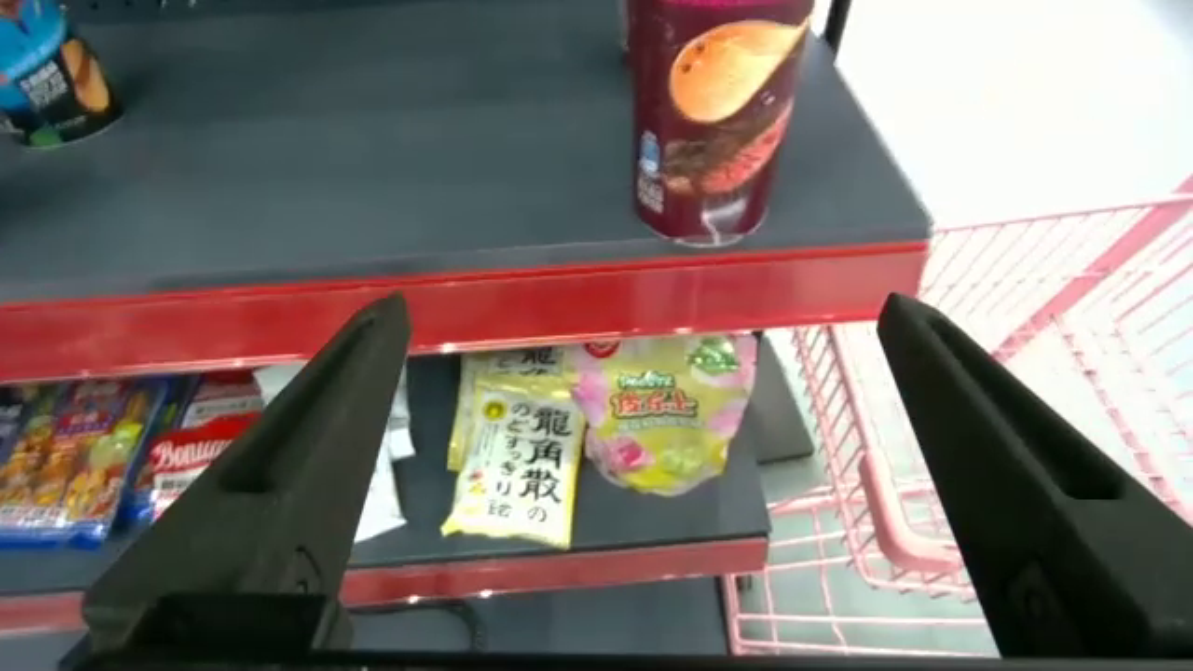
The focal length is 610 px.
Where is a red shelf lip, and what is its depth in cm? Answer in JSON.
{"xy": [233, 327], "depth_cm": 28.8}
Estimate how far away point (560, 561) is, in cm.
62.8
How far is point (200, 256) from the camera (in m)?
0.29
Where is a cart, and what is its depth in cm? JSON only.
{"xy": [1063, 286], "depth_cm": 64.4}
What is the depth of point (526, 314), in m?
0.29
